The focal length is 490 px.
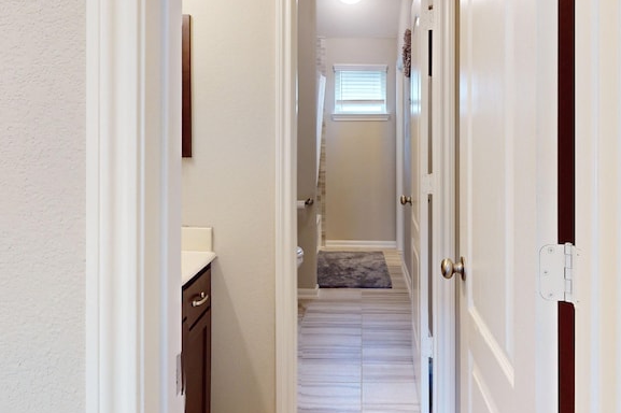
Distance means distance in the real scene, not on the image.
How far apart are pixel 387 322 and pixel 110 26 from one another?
3.41 meters

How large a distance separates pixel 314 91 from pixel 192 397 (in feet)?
9.61

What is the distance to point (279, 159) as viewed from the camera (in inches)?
80.3

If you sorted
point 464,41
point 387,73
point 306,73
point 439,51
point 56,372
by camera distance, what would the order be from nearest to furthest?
point 56,372 < point 464,41 < point 439,51 < point 306,73 < point 387,73

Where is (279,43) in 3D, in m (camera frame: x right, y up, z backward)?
(-0.13, 0.67, -2.02)

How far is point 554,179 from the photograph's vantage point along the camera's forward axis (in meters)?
0.67

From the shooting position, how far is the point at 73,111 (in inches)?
22.9

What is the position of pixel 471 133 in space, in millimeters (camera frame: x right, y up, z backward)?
(377, 170, -1133)

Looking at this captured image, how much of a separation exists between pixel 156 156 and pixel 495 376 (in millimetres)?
746

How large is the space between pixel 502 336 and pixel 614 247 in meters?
0.37

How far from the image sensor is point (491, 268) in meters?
0.96

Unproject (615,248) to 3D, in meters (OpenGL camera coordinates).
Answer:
(0.36, -0.05, -0.57)

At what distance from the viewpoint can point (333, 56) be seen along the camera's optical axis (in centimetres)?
643

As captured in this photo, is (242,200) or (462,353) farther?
(242,200)

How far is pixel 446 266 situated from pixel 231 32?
4.54ft

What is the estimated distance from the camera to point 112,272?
574 mm

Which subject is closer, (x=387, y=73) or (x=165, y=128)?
(x=165, y=128)

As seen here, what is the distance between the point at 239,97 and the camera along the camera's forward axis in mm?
2091

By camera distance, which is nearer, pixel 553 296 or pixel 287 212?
pixel 553 296

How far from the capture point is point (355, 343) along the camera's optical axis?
326cm

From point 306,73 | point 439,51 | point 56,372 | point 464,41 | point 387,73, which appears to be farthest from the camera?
point 387,73

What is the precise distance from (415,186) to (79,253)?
227 centimetres

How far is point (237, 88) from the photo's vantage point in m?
2.09
